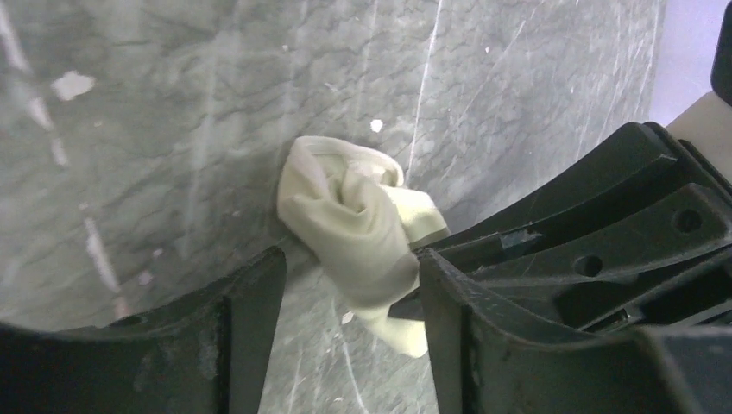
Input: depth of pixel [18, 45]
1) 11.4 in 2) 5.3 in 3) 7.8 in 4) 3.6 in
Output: 4) 3.6 in
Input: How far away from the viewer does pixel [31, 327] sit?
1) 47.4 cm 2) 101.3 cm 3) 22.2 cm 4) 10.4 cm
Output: 4) 10.4 cm
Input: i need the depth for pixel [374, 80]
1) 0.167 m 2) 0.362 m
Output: 1) 0.167 m
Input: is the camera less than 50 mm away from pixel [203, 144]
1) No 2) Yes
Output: 1) No
